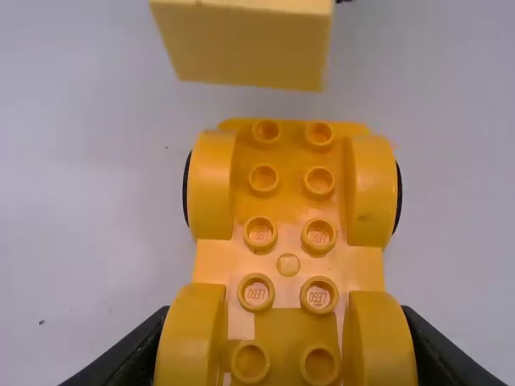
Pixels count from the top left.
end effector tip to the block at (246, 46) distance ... 73 mm
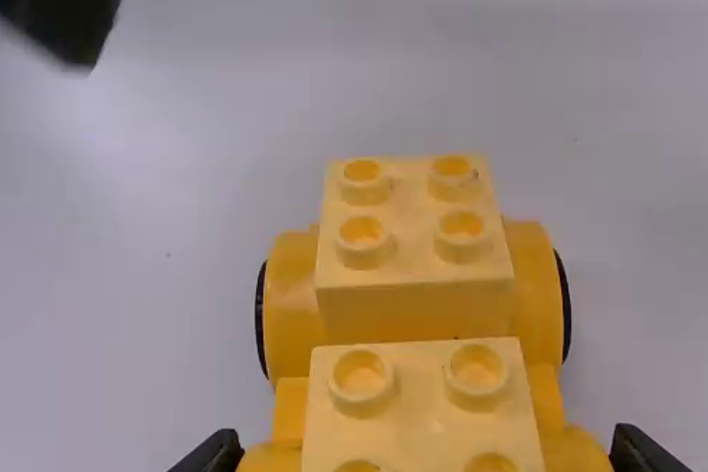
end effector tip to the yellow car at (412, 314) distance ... 25 mm
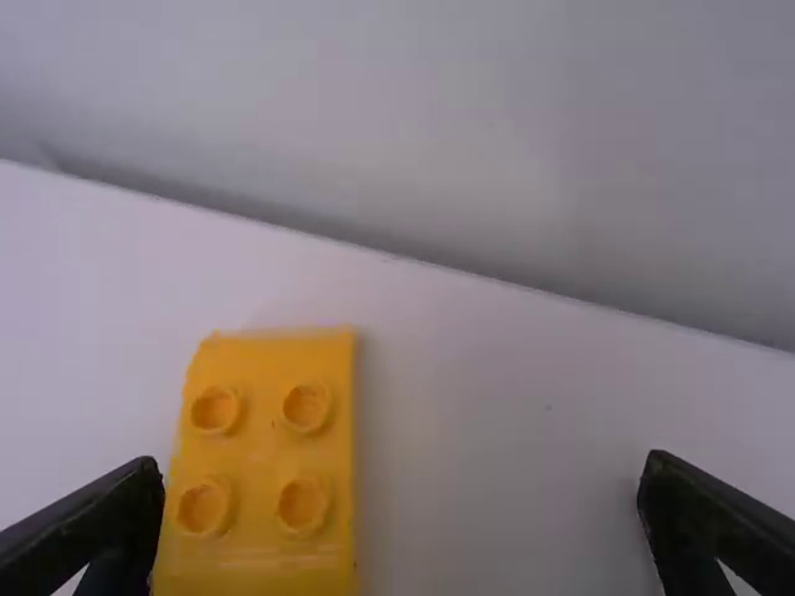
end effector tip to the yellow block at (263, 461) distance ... 27 mm
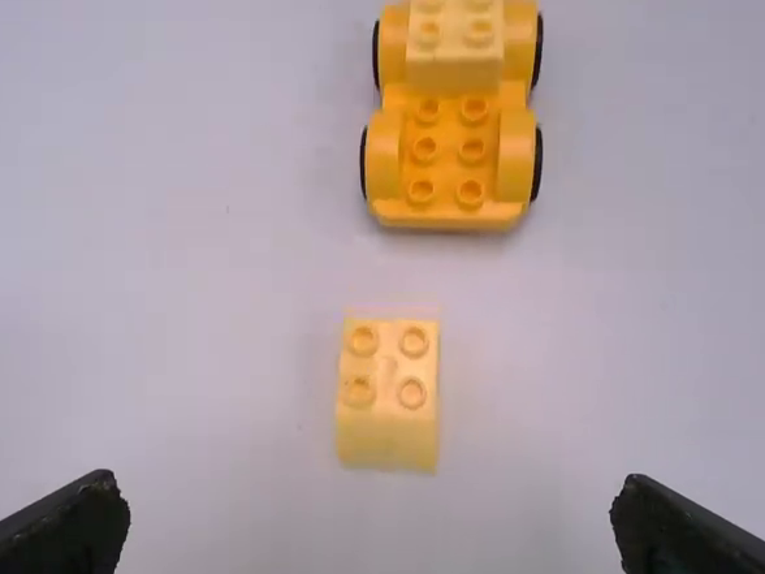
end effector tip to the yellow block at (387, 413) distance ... 61 mm
